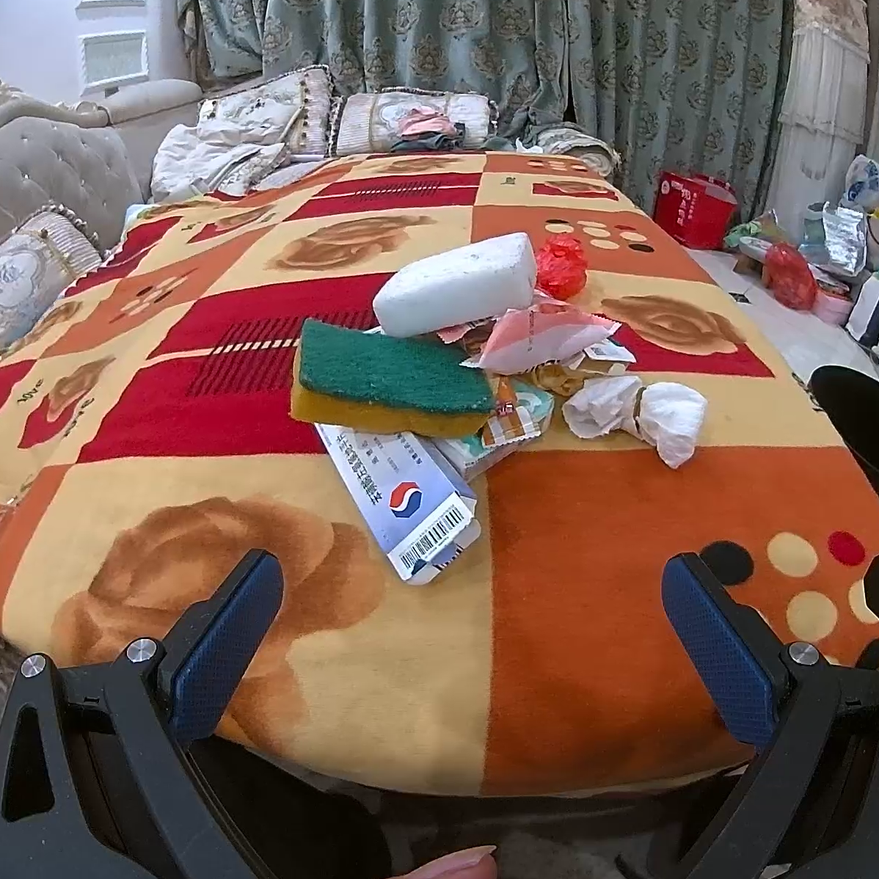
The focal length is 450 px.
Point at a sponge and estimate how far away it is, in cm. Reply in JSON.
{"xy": [370, 382], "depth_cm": 20.6}
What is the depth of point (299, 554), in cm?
21.6
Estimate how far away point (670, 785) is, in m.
0.145
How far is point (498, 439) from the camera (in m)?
0.242
